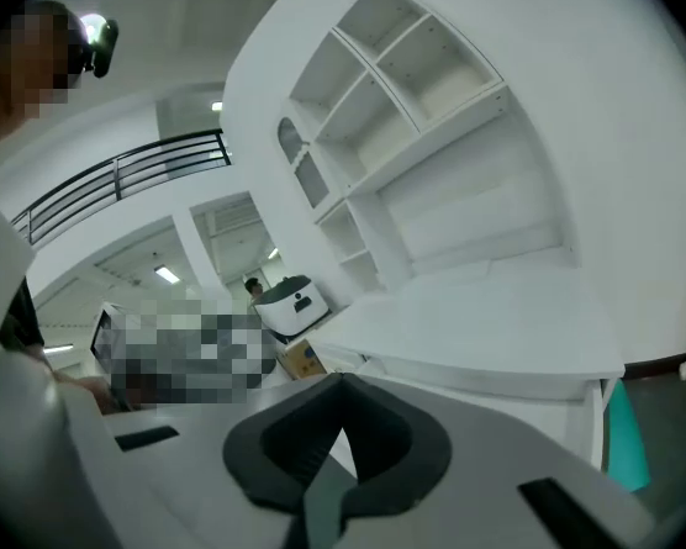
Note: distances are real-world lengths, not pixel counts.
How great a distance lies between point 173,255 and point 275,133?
3344 millimetres

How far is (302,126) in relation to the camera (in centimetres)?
75.3

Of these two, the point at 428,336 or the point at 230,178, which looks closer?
the point at 428,336

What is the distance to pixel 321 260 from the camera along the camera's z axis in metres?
1.595

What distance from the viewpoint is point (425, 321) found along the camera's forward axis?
1.745 feet

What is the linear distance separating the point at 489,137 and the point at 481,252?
0.451 m

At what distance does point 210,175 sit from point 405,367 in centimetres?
279.6

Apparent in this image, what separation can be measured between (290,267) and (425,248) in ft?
5.296

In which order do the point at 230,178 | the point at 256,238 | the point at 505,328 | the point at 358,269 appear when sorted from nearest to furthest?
the point at 505,328 < the point at 358,269 < the point at 230,178 < the point at 256,238

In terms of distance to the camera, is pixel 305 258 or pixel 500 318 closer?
pixel 500 318

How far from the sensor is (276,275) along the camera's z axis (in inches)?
171.65

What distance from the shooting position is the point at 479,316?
41.4 centimetres

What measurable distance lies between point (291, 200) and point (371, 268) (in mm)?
946

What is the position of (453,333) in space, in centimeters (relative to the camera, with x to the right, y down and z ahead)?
(27.7, 14.7, 41.5)

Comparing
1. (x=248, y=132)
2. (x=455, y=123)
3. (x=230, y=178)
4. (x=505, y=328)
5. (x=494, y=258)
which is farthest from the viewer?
(x=230, y=178)

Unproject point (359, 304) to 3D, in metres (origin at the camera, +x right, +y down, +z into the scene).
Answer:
(0.089, 0.159, 0.984)

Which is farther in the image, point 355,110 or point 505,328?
point 355,110

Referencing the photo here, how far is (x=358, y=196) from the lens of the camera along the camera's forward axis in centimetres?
84.2

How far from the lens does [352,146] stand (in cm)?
89.2

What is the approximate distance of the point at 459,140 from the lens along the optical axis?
1.830ft

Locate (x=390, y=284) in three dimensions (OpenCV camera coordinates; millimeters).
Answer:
(222, 46, 853)

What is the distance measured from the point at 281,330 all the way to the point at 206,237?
8.691 ft

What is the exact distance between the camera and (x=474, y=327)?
1.280 feet
